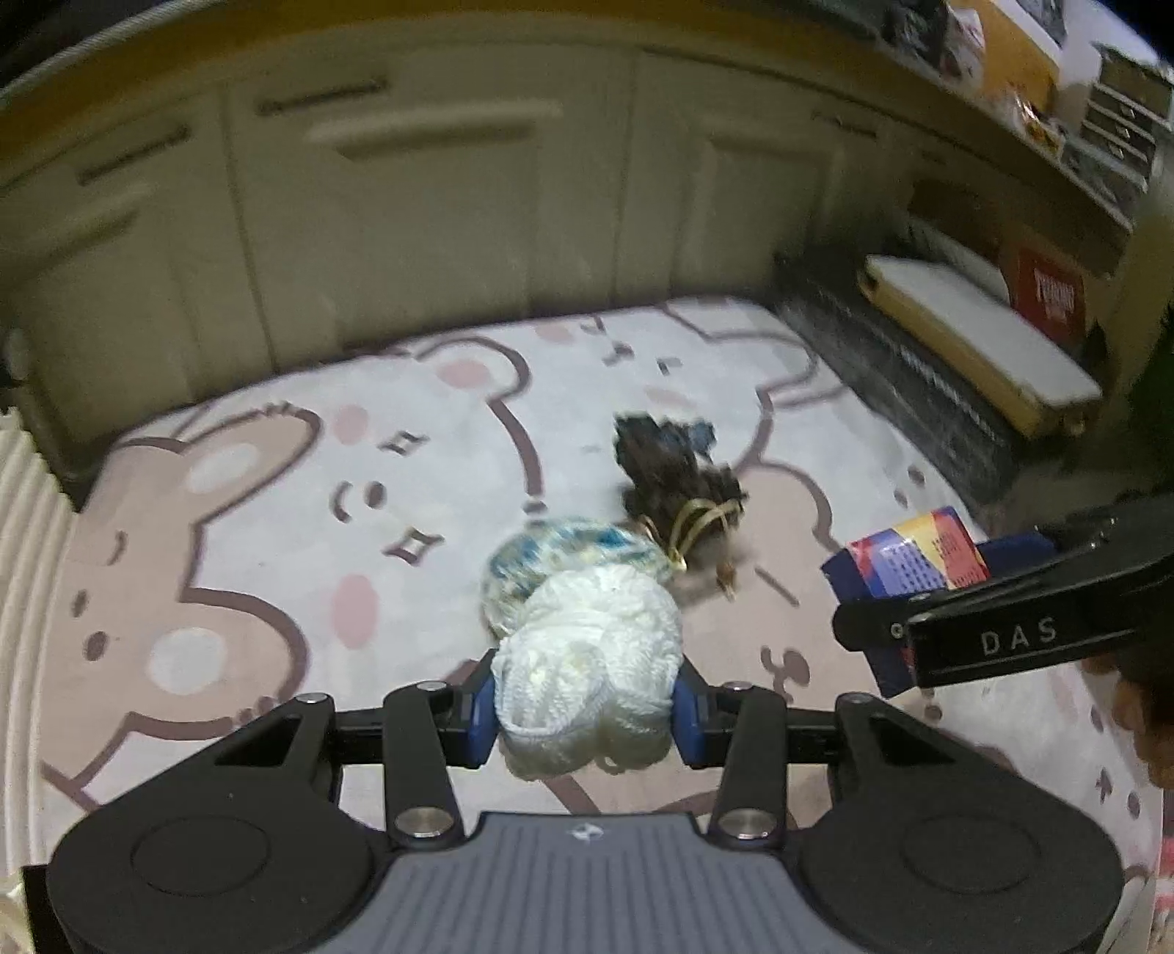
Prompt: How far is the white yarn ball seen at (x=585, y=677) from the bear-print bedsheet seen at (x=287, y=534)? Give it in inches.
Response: 11.1 in.

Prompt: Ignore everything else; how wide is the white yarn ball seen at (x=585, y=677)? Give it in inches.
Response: 1.8 in.

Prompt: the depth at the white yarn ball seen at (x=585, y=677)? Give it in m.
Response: 0.125 m.

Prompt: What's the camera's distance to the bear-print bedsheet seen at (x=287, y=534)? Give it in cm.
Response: 32.4 cm.

